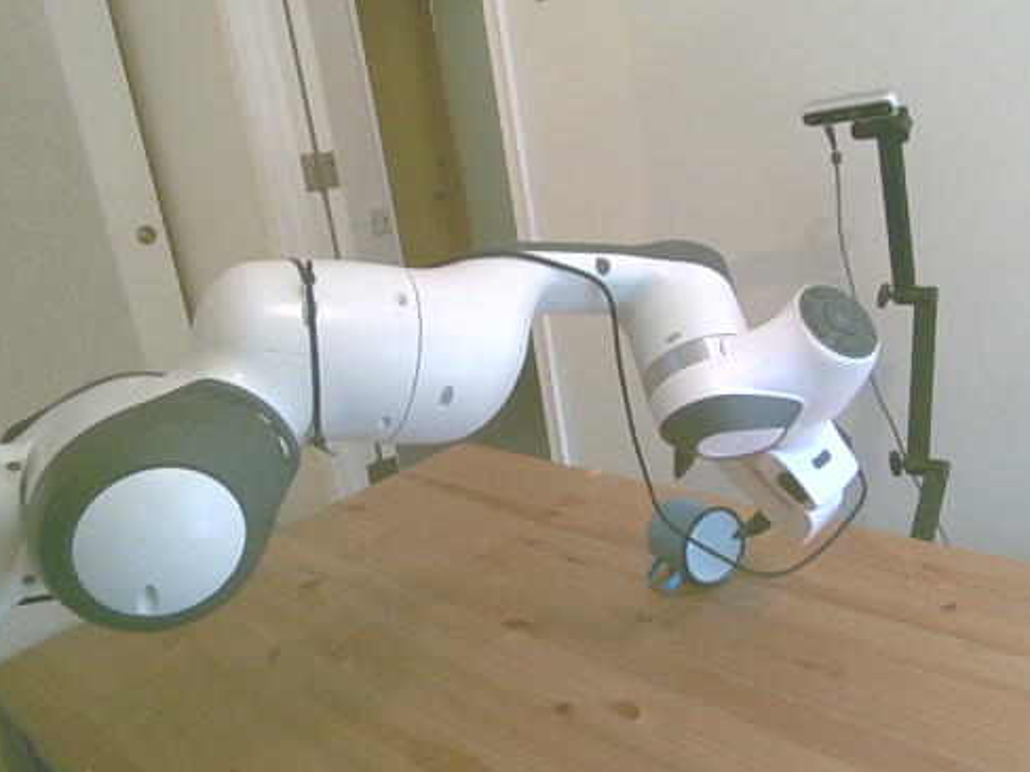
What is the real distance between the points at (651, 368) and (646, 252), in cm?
9.3
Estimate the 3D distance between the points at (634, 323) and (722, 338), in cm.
7.6
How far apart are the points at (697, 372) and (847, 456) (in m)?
0.202
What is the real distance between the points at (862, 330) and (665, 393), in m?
0.150
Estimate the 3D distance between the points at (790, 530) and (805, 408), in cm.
19.1
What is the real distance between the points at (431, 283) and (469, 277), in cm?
3.3
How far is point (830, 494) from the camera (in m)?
0.703
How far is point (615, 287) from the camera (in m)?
0.636
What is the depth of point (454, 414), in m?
0.474
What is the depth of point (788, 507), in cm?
75.5
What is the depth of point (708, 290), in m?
0.643
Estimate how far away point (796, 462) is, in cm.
70.2
